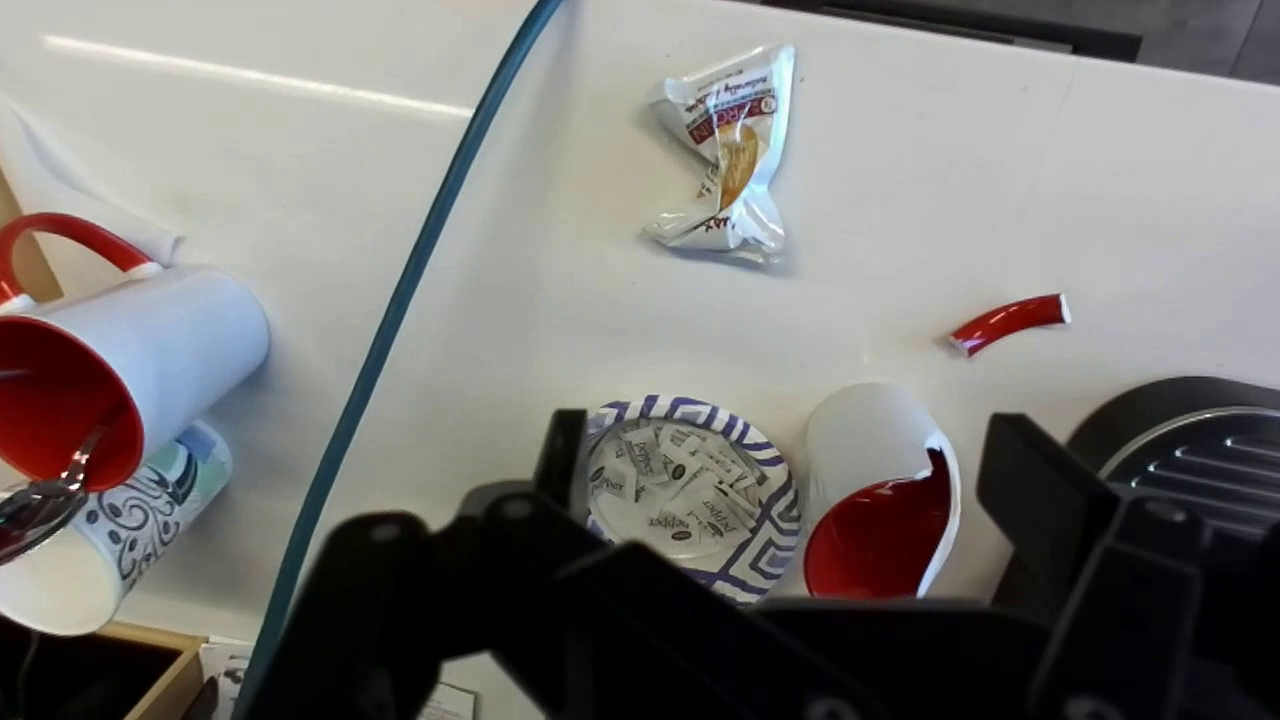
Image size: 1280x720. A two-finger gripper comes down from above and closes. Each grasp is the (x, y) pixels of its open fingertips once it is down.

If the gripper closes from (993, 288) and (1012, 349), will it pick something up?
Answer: Yes

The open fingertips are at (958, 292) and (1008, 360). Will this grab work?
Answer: Yes

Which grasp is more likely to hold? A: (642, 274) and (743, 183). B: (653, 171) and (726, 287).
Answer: B

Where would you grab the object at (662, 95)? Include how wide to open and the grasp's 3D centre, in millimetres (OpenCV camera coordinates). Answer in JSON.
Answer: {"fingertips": [[661, 67], [676, 253]], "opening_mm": 89, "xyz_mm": [12, -97, 359]}

